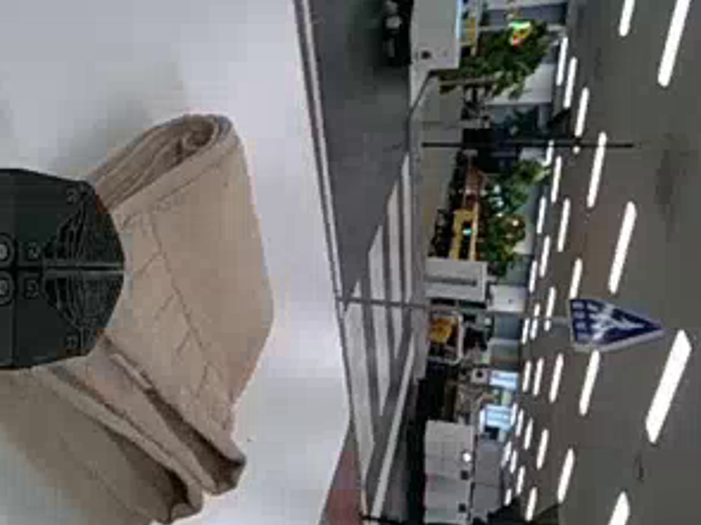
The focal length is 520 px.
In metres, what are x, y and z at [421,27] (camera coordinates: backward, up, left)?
(-4.744, 2.123, -0.627)

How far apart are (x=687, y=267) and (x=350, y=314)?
2.947 m

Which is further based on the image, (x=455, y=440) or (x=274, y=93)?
(x=455, y=440)

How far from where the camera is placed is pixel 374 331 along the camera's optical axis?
16.866 ft

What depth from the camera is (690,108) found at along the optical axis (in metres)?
5.009

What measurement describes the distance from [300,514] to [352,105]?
12.152ft

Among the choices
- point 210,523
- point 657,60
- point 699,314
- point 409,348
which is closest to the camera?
point 210,523

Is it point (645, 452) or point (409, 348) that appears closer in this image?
point (645, 452)

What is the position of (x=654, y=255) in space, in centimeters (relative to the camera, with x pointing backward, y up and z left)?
(-556.2, 7.0, -306.6)

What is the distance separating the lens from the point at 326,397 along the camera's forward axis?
2.408ft

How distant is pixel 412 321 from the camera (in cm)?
739.4

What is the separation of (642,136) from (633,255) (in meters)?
1.390

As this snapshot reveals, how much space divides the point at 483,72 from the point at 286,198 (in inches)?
335.70

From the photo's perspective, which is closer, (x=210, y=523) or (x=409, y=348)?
(x=210, y=523)

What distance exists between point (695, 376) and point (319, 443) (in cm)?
466.4

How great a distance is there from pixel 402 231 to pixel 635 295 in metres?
2.654

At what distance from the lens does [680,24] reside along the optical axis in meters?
5.385

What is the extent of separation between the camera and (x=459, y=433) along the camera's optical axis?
7839 millimetres

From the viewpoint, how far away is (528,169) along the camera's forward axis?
11.515 metres

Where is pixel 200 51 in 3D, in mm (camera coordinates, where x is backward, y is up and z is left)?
(-368, 155, 110)

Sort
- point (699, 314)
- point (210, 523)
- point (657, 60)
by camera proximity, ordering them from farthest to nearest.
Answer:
point (657, 60)
point (699, 314)
point (210, 523)

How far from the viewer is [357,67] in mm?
4109

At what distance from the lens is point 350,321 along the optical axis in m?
4.302
